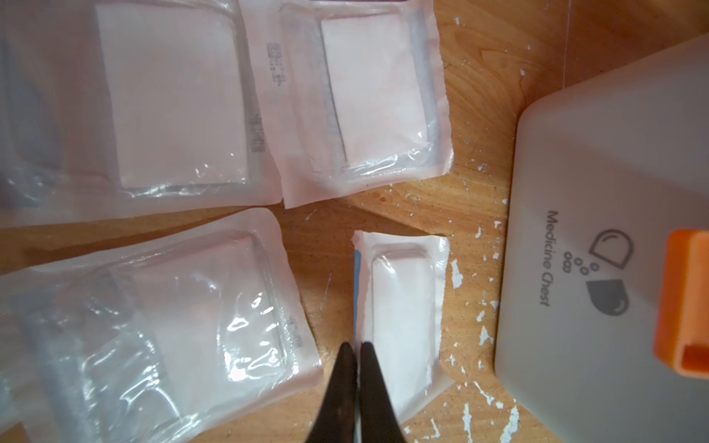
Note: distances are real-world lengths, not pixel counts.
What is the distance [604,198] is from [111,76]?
237mm

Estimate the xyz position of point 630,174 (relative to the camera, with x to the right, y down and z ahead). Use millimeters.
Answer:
(132, -18, 120)

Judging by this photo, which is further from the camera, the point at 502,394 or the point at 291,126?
the point at 502,394

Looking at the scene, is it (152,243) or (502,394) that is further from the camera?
(502,394)

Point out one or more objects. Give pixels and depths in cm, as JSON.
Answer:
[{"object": "small gauze packet", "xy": [403, 306], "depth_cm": 14.9}]

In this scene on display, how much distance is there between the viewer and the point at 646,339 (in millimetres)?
110

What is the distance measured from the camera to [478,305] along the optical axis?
184 mm

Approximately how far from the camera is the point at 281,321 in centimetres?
13.2

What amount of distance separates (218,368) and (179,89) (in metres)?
0.125

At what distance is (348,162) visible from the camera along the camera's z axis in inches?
5.58

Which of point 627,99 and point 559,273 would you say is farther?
point 559,273

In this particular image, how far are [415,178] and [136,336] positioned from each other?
0.158 metres

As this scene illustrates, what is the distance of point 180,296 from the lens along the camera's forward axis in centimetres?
11.6

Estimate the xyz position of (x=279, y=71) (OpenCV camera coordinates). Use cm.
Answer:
(-3.9, -6.6, 12.2)

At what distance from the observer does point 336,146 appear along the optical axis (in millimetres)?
140

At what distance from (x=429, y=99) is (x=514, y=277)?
0.130m

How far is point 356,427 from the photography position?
7.8cm

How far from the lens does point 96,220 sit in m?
0.108
